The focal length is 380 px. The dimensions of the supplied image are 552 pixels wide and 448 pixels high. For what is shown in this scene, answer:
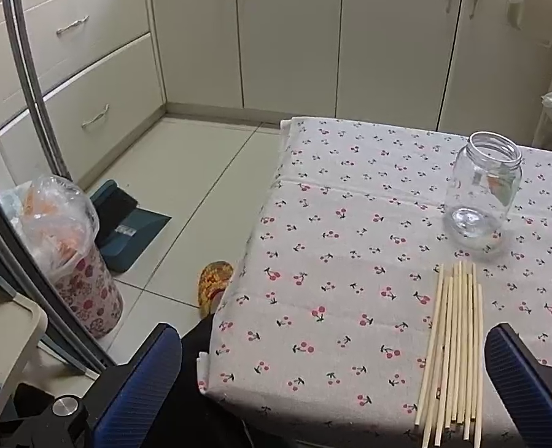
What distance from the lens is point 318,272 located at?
40.3cm

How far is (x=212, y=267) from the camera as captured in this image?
92.0cm

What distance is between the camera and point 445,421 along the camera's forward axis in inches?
10.39

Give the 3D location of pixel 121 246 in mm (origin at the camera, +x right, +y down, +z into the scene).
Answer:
(-420, 60, 963)

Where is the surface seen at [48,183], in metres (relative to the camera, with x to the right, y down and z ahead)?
(-0.488, -0.083, 0.696)

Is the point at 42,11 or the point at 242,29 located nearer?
the point at 42,11

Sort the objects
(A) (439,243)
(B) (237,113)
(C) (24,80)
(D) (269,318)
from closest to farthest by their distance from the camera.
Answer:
1. (D) (269,318)
2. (A) (439,243)
3. (C) (24,80)
4. (B) (237,113)

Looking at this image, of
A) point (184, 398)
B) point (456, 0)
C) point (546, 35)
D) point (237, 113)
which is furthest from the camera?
point (237, 113)

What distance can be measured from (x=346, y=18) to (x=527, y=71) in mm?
612

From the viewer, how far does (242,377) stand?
1.027ft

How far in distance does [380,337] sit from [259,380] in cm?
12.1

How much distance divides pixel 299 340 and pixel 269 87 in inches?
46.74

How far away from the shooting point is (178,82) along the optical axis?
4.800 feet

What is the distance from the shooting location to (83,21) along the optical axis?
97.1 centimetres

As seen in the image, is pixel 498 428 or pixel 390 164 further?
pixel 390 164

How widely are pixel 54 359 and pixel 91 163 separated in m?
0.935

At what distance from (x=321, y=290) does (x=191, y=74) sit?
1293mm

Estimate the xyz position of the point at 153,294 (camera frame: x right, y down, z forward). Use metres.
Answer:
(-0.321, 0.179, 0.935)

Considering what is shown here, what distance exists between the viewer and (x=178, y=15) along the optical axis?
1247 mm

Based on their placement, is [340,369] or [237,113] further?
[237,113]

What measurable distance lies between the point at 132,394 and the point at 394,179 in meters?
0.494

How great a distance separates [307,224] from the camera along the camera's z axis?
1.507ft

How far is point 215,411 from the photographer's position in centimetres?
32.5
